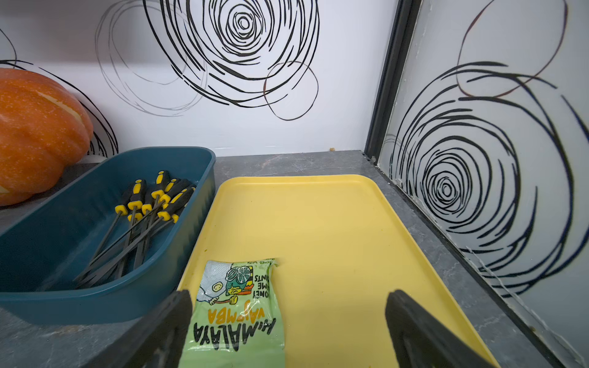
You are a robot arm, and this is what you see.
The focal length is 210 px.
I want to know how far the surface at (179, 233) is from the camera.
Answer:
220 millimeters
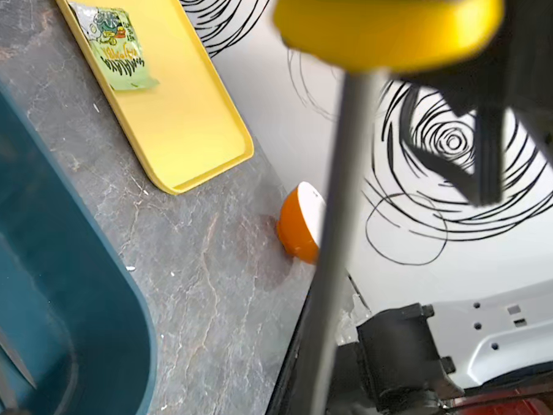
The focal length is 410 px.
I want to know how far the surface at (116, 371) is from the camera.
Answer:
229 millimeters
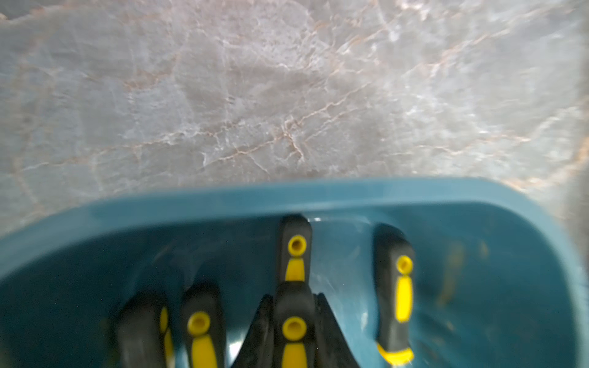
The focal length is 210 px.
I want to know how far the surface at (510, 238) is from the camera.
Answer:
64 millimeters
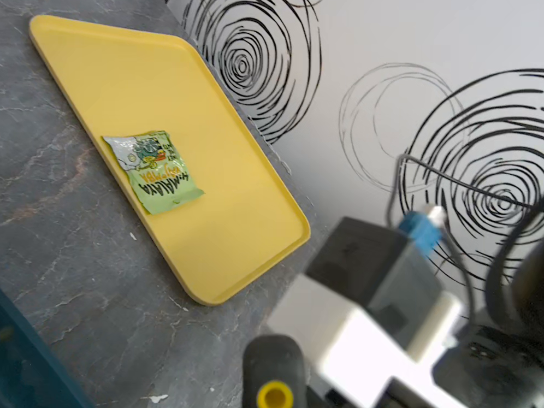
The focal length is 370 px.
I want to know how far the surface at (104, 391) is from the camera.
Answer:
287 millimeters
